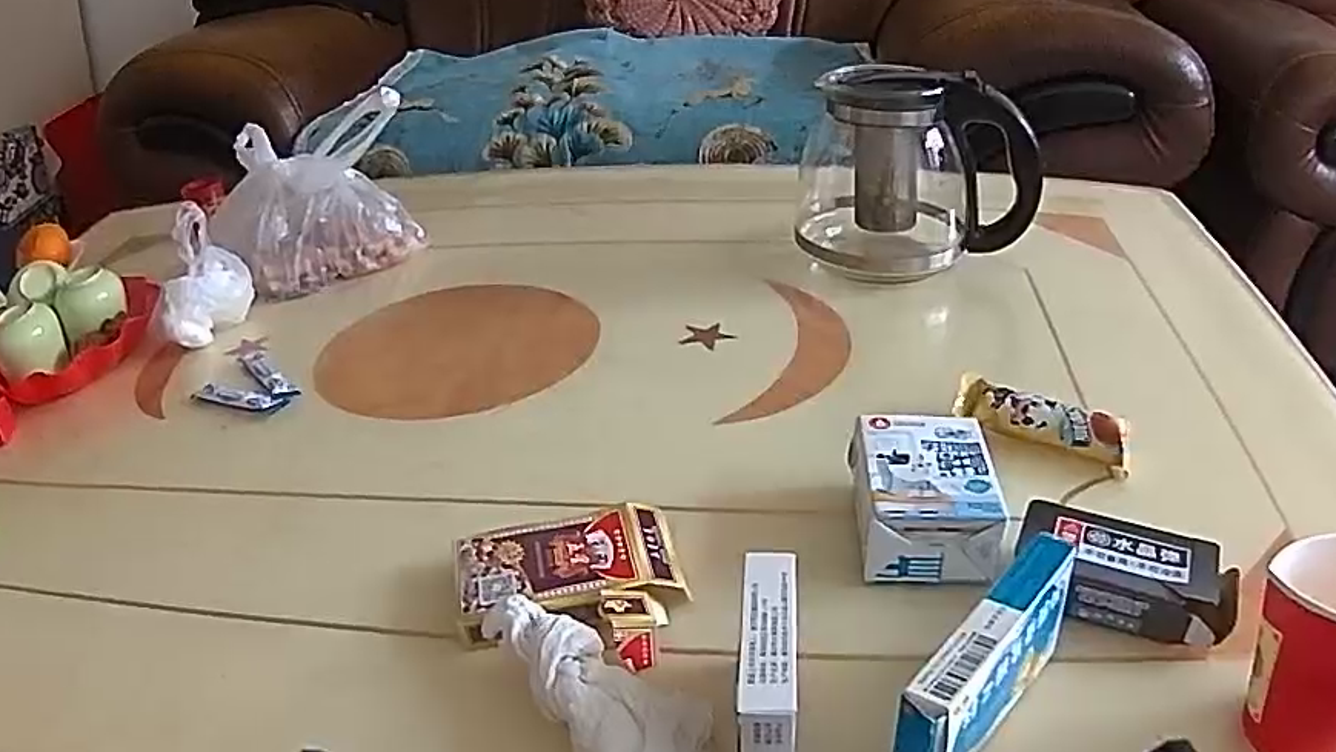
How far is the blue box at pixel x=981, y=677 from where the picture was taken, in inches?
12.6 inches
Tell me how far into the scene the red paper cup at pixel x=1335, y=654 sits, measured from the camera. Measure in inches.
12.0 inches
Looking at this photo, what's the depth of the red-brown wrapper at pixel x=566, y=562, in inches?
16.9 inches
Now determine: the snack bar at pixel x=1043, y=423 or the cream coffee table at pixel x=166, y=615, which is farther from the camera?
The snack bar
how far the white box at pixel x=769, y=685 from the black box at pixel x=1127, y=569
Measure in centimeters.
19.5 centimeters
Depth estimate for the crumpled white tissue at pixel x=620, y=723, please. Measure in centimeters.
35.1 centimeters
